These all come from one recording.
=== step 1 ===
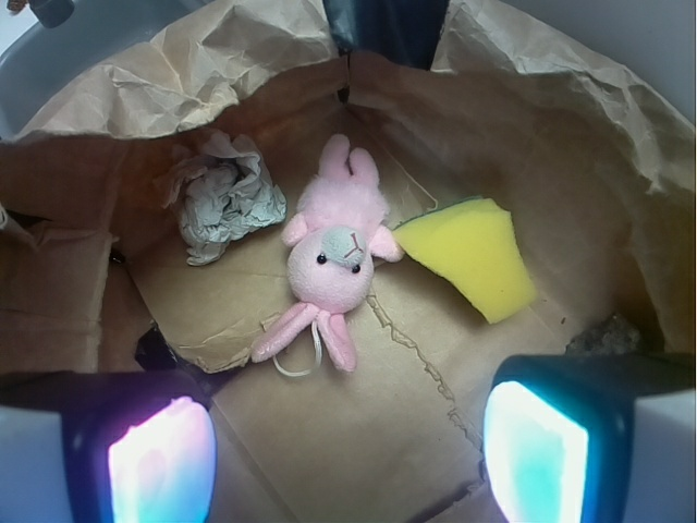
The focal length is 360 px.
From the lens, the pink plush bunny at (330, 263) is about 0.147 m away.
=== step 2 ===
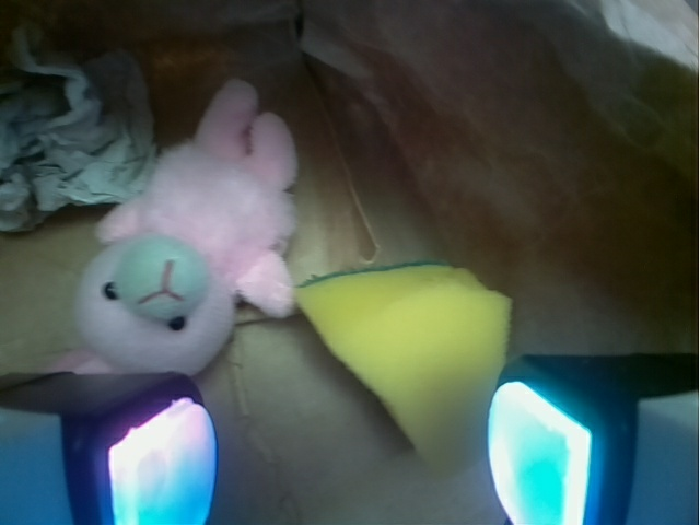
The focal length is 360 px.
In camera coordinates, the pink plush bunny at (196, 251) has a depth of 0.085 m.
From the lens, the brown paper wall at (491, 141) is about 0.095 m away.
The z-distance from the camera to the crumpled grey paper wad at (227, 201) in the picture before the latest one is 0.170 m.
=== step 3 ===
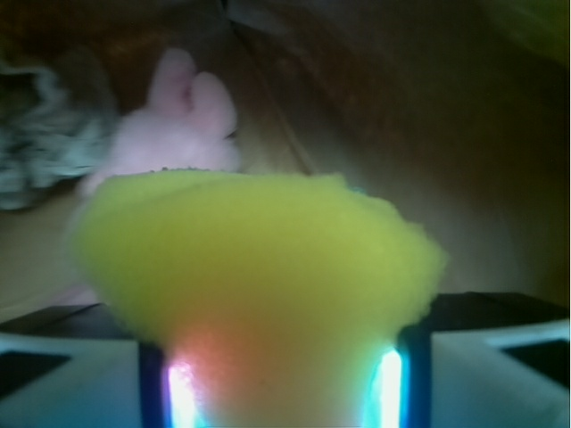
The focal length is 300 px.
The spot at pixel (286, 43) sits 0.114 m from the camera.
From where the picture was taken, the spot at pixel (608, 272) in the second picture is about 0.086 m away.
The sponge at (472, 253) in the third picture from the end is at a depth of 0.152 m.
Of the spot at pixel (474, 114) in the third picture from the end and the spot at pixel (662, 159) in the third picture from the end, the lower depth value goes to the spot at pixel (662, 159) in the third picture from the end.
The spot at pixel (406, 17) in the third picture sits 0.072 m from the camera.
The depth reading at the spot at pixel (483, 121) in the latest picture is 0.079 m.
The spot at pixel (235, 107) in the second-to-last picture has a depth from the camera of 0.096 m.
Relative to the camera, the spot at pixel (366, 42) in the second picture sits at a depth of 0.100 m.
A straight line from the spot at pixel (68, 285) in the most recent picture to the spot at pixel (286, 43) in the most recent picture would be 0.127 m long.
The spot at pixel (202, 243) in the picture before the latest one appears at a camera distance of 0.086 m.
